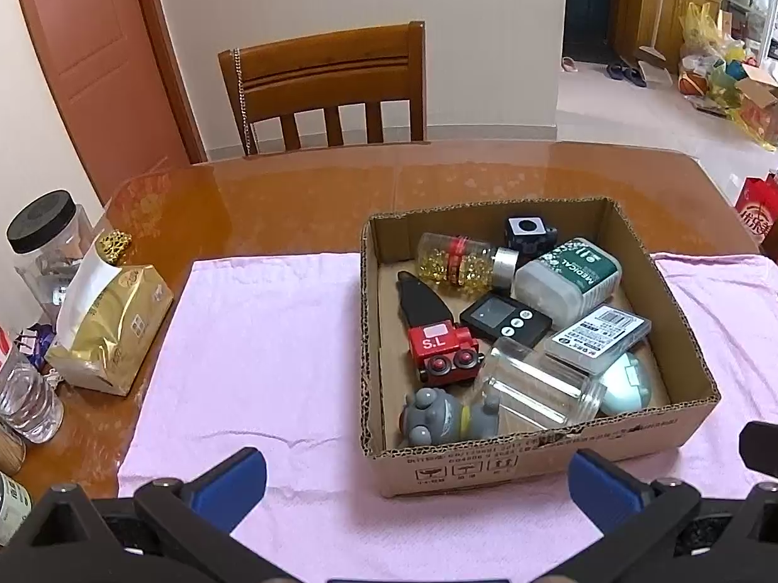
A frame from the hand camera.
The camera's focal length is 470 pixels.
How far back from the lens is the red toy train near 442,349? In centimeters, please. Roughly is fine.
It's about 36 cm away.

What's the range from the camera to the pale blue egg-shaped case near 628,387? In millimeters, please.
Its depth is about 336 mm.

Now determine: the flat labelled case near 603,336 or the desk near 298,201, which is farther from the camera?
I think the desk.

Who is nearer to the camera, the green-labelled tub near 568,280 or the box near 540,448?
That would be the box.

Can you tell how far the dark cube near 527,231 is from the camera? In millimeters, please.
I'd say 435 mm.

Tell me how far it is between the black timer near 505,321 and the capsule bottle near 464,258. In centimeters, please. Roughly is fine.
About 7 cm, straight-line.

